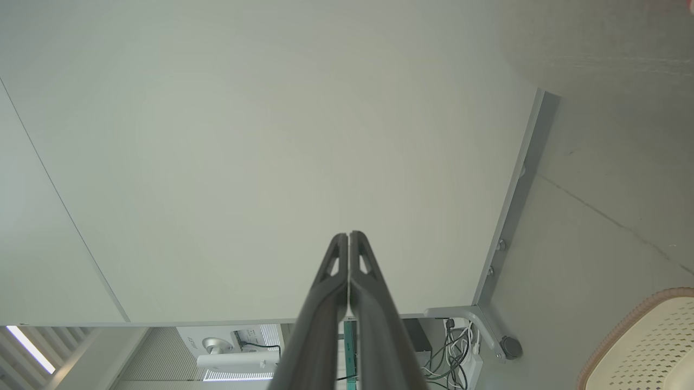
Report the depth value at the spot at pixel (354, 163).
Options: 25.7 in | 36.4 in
25.7 in
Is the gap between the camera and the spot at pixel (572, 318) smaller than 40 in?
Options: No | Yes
Yes
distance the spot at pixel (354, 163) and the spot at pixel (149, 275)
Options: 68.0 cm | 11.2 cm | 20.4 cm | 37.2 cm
68.0 cm
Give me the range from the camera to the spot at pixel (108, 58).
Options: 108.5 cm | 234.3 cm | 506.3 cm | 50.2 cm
50.2 cm
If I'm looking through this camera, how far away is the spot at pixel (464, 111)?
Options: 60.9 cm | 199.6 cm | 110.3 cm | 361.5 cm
60.9 cm
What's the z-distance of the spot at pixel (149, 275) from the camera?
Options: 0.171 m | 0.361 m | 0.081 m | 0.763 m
0.763 m
